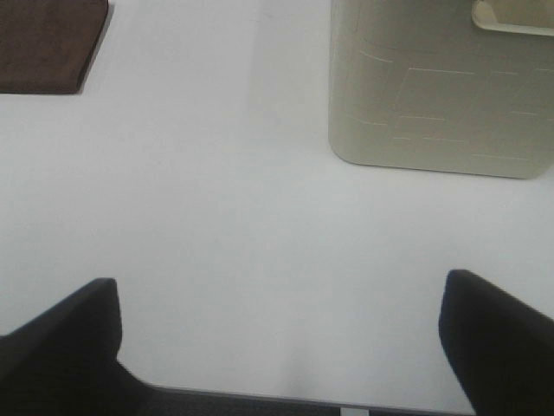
What's the depth to the surface at 553,135? 13.9in
What is the direct line distance between the towel near 48,43 and the basket near 432,94? 16.7in
Let me know the depth of the surface at 102,44. 20.2in
whats closer to the camera the towel near 48,43 or the basket near 432,94 the basket
What depth would a depth sensor at the camera report for the surface at 328,140? 17.3in
Is the surface at 380,269 set back farther from the camera than the surface at 14,17? True or false? false
How far away from the viewer does the surface at 319,105 sit? 18.4in
Depth estimate for the surface at 344,394, please. 12.1in
